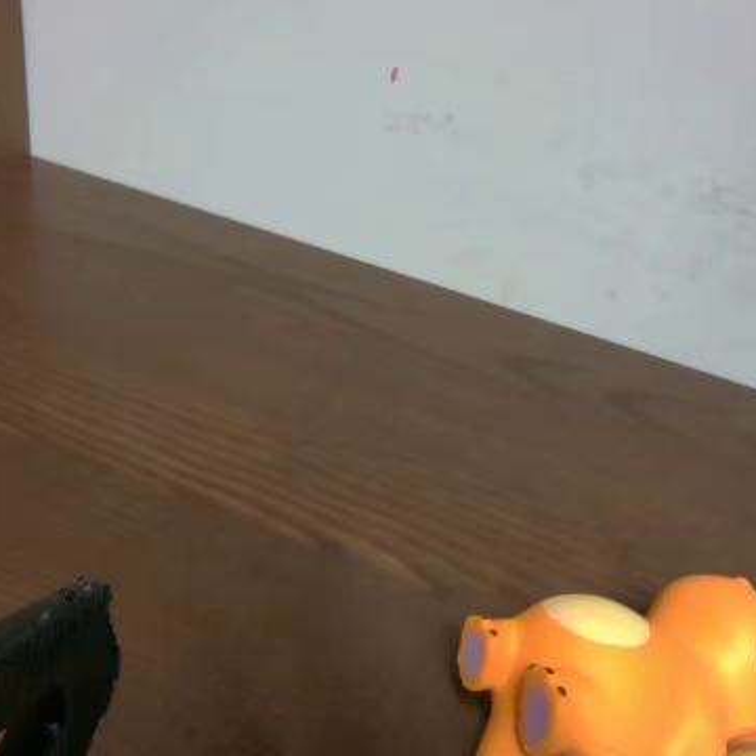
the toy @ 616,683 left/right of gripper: Right
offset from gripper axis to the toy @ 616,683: 6 centimeters to the right, 11 centimeters down
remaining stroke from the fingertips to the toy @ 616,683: 8 centimeters
